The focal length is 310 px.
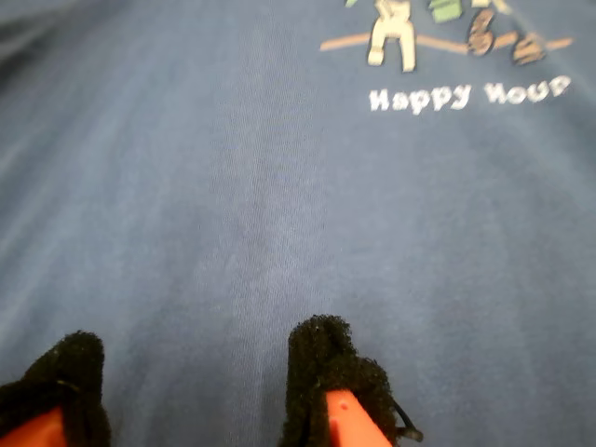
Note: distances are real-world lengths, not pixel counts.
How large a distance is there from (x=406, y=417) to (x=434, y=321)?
0.029 meters

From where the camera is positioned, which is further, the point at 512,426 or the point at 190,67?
the point at 190,67

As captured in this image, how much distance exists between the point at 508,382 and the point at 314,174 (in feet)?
0.292

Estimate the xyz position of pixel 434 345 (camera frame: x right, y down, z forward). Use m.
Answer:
(0.049, 0.037, 0.096)

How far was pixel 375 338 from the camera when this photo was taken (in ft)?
0.324

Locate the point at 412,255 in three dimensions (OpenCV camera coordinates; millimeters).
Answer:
(47, 11, 107)

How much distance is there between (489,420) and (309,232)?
7.5cm

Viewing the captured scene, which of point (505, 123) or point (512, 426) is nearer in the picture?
point (512, 426)

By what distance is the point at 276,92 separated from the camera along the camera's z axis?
0.462ft

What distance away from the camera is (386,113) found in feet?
0.424

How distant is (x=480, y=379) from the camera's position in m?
0.091

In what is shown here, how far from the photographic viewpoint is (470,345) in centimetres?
9.5

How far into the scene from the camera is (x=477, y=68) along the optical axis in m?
0.131

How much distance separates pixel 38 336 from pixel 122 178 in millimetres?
66

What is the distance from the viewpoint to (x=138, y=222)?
12.4 cm

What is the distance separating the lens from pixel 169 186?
0.129 meters

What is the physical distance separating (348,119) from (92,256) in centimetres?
11.5

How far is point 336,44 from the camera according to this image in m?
0.147

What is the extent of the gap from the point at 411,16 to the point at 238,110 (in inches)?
3.60

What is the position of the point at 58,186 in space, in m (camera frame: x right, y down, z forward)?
(-0.091, -0.015, 0.135)

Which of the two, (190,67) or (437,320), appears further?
(190,67)
